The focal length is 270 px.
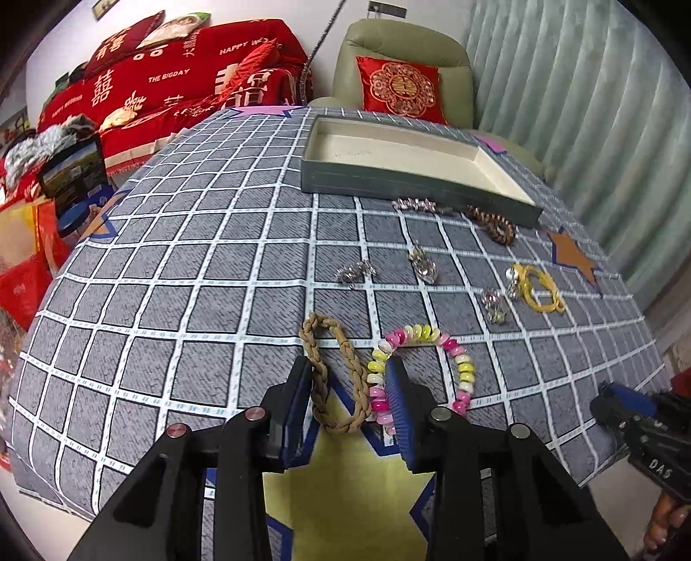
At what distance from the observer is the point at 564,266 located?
0.803 ft

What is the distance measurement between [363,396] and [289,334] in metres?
0.055

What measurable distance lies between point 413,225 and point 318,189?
97 mm

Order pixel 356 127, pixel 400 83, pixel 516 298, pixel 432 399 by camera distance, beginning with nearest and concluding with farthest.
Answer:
pixel 432 399 < pixel 516 298 < pixel 356 127 < pixel 400 83

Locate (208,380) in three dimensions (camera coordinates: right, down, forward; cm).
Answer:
(-7.5, 4.6, 12.4)

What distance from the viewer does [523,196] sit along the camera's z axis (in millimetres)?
293

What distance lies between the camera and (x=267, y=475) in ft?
0.325

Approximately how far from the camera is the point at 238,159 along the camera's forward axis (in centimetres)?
29.2

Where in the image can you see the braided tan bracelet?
[335,376]

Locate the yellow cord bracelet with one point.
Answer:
(538, 289)

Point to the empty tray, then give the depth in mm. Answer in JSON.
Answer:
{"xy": [415, 184], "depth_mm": 240}

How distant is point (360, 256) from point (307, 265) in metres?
0.041

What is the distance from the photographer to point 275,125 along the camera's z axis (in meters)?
0.402

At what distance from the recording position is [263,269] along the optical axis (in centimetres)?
17.9

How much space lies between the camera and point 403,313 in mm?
170

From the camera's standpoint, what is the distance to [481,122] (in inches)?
45.92

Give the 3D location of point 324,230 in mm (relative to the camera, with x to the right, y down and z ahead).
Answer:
(-19, -53, 213)

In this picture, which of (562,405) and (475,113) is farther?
(475,113)

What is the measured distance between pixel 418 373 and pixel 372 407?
35mm
